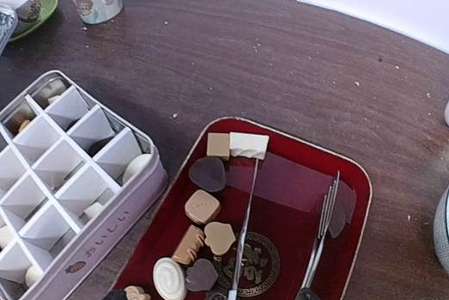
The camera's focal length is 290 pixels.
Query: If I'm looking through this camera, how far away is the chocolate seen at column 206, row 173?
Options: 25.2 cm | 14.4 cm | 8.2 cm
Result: 25.2 cm
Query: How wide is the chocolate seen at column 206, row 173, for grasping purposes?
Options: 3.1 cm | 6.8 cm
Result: 3.1 cm
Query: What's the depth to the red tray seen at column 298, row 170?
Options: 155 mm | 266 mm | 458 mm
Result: 266 mm
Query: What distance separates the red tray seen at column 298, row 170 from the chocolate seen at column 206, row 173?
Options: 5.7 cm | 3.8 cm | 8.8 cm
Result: 8.8 cm
